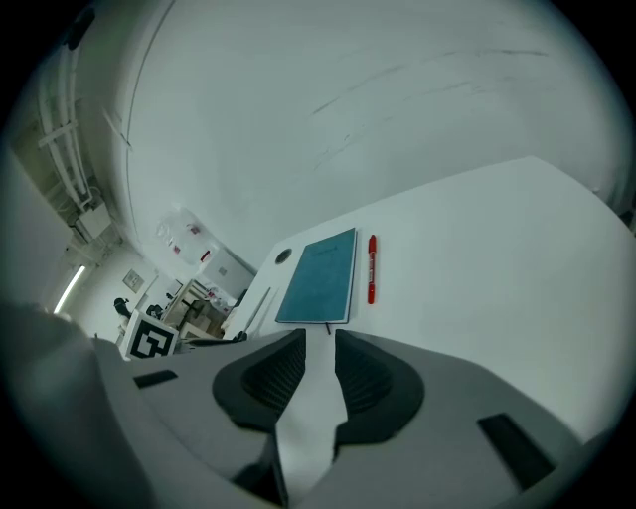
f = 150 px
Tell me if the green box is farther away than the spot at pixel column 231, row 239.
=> I can't see the green box here.
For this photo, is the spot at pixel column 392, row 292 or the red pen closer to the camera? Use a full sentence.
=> From the camera's viewpoint, the closer of the spot at pixel column 392, row 292 and the red pen is the spot at pixel column 392, row 292.
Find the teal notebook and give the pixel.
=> column 320, row 278
